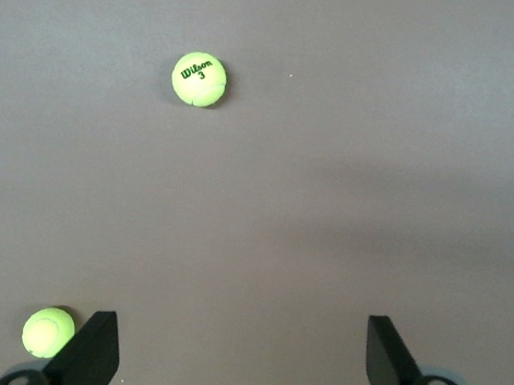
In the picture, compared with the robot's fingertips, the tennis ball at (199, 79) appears higher.
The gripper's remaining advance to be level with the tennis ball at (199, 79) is 37 centimeters.
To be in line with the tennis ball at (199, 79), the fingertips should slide 8 centimeters to the left.
